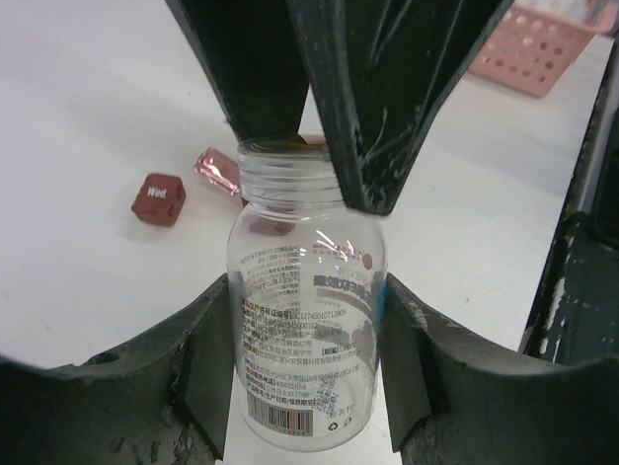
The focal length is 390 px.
> How much larger is the depth of point (60, 108) than that of point (201, 339)?
0.274 meters.
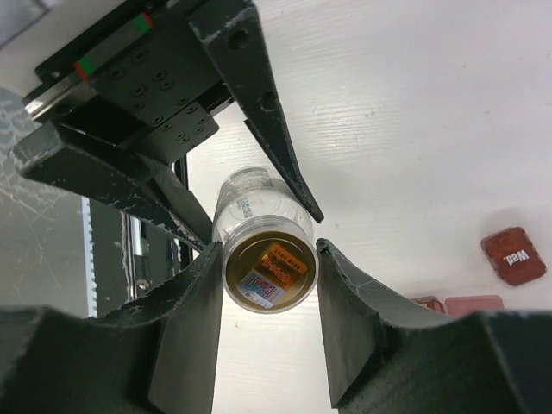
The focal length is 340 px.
> How much larger is the depth of point (192, 184) than that of point (278, 254)?
0.218 meters.
